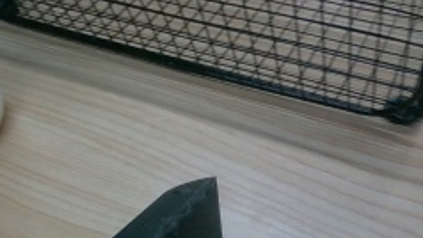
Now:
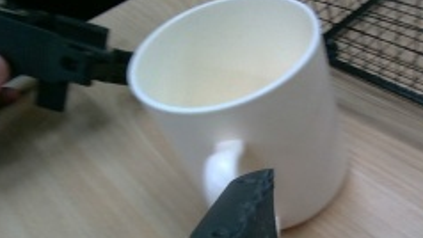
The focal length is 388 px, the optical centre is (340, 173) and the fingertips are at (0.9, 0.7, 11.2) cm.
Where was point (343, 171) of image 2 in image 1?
[0, 115]
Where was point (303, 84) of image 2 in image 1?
out of view
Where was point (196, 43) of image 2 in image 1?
out of view
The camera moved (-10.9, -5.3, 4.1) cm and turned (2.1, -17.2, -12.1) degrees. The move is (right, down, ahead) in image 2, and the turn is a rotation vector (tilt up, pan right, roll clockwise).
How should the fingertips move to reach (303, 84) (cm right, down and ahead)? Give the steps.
Same point in image 1: out of view, so can't triangulate
Estimated depth ≈ 14.7 cm
Right of the camera = (x − centre x) × depth ÷ focal length = (303 − 340) × 14.7 ÷ 388 = -1.4 cm
Down from the camera = (y − centre y) × depth ÷ focal length = (84 − 173) × 14.7 ÷ 388 = -3.4 cm
From the fingertips = (right, down, depth) − fingertips = (-1.4, -3.4, 14.7) − (0.9, 0.7, 11.2) = (-2.3, -4.1, 3.5) cm
Between the fingers? no
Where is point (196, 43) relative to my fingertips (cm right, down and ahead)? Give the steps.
Same point in image 1: out of view, so can't triangulate
Estimated depth ≈ 18.4 cm
Right of the camera = (x − centre x) × depth ÷ focal length = (196 − 340) × 18.4 ÷ 388 = -6.8 cm
Down from the camera = (y − centre y) × depth ÷ focal length = (43 − 173) × 18.4 ÷ 388 = -6.2 cm
From the fingertips = (right, down, depth) − fingertips = (-6.8, -6.2, 18.4) − (0.9, 0.7, 11.2) = (-7.7, -6.9, 7.2) cm
Between the fingers? no
